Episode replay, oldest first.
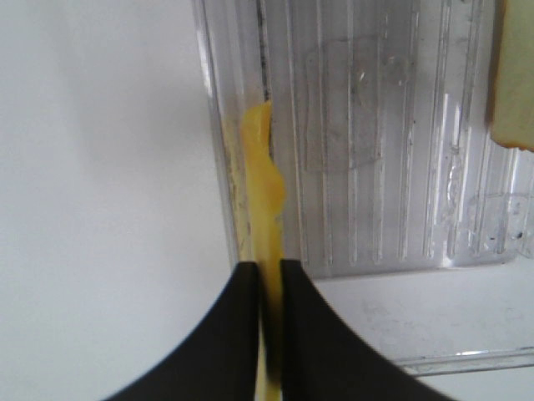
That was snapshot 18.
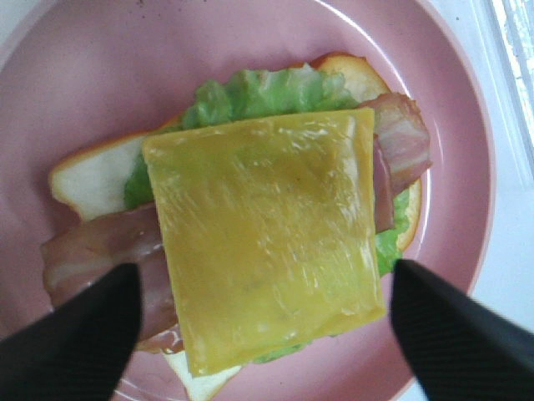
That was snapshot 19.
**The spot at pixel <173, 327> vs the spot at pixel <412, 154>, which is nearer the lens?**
The spot at pixel <173, 327> sits closer.

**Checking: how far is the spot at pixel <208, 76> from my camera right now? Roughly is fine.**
Looks like 17 centimeters.

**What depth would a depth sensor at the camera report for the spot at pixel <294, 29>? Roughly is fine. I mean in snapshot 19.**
That's 17 centimeters.

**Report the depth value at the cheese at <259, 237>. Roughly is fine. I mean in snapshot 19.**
About 13 centimeters from the camera.

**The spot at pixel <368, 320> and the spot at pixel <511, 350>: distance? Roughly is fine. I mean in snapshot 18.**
It's about 8 centimeters.

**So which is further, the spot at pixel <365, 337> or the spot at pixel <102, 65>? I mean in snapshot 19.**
It would be the spot at pixel <365, 337>.

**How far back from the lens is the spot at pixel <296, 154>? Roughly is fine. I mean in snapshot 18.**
17 centimeters or so.

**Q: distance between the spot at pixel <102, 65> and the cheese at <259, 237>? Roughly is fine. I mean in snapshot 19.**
roughly 8 centimeters

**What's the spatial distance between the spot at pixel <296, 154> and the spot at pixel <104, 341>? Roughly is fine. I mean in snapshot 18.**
~13 centimeters

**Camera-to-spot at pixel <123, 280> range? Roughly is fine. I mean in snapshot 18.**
I'd estimate 19 centimeters.

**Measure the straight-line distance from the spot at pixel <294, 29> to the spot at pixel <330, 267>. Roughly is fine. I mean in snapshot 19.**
Around 10 centimeters, point to point.

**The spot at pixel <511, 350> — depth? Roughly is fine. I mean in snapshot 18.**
That's 21 centimeters.

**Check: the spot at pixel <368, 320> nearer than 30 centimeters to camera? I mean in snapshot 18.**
Yes.

